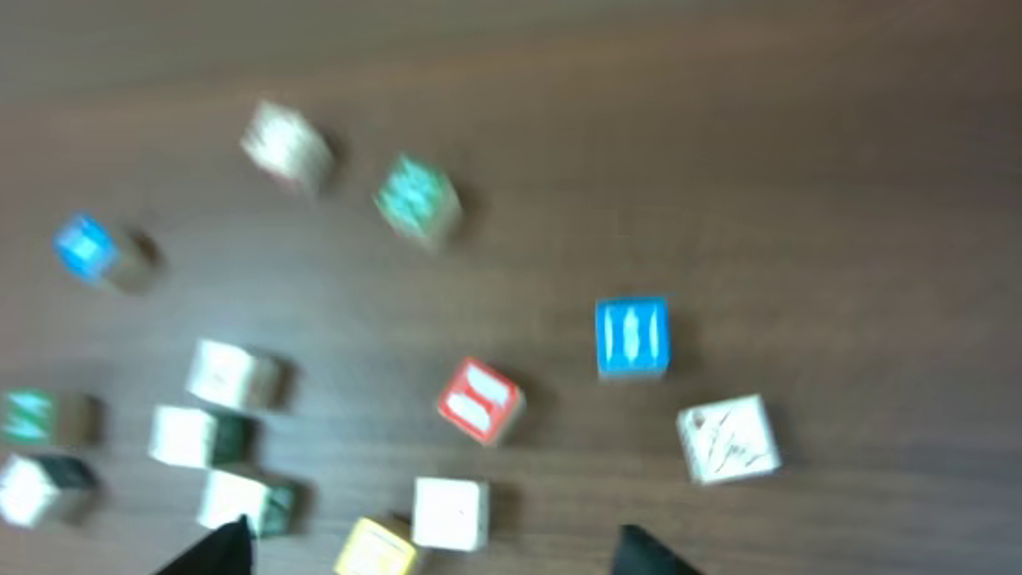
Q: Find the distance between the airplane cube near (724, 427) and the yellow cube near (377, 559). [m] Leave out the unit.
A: 0.166
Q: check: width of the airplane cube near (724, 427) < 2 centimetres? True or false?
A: False.
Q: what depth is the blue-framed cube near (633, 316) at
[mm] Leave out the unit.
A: 274
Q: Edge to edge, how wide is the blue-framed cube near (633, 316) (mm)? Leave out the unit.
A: 31
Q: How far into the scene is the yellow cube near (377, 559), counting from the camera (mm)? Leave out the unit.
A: 282
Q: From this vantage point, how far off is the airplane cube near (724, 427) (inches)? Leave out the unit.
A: 10.0
